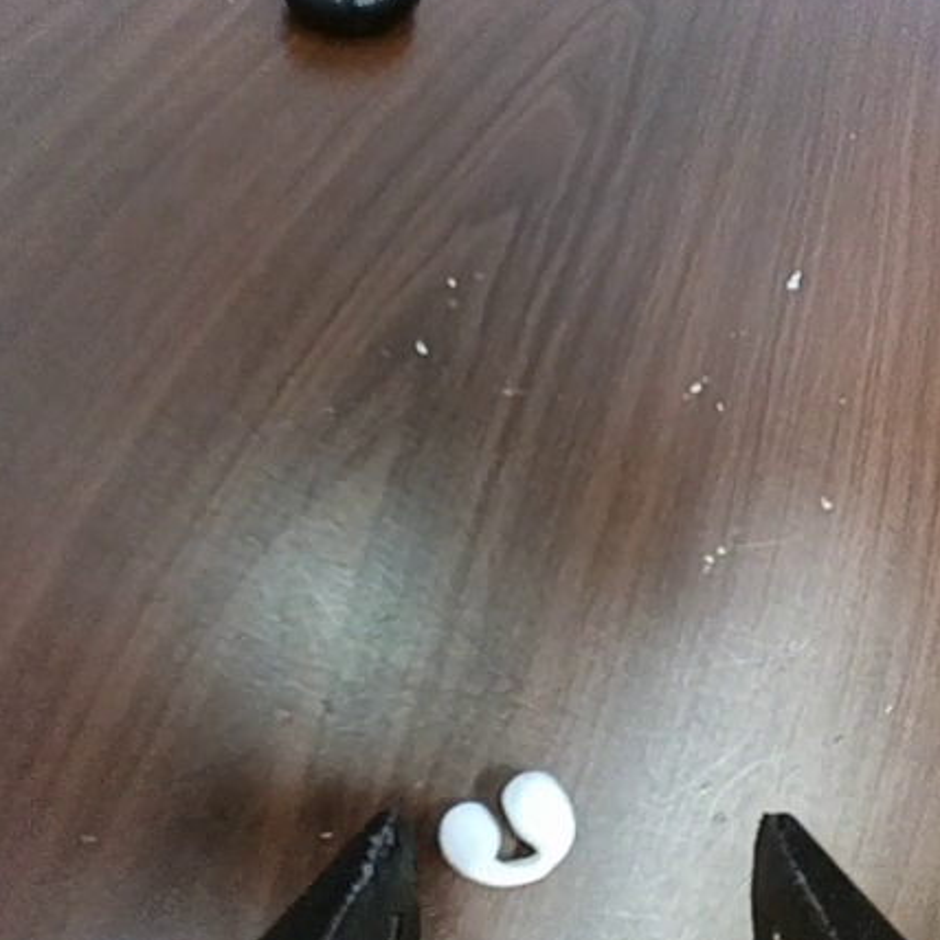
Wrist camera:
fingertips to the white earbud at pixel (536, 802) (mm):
55
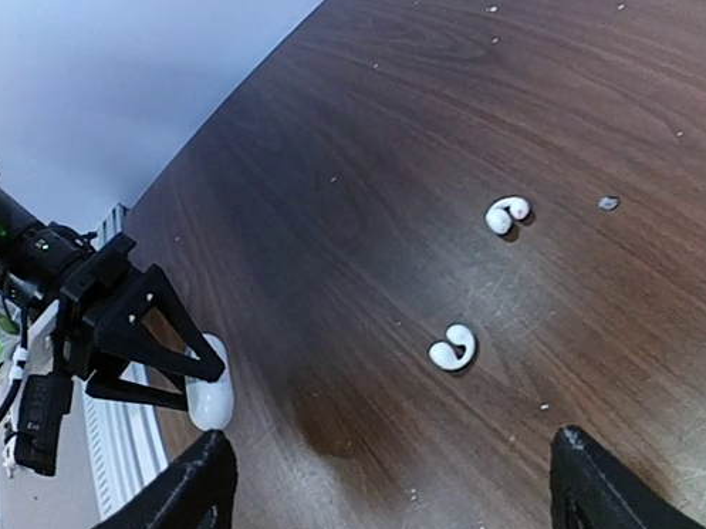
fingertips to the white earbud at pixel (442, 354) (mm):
188
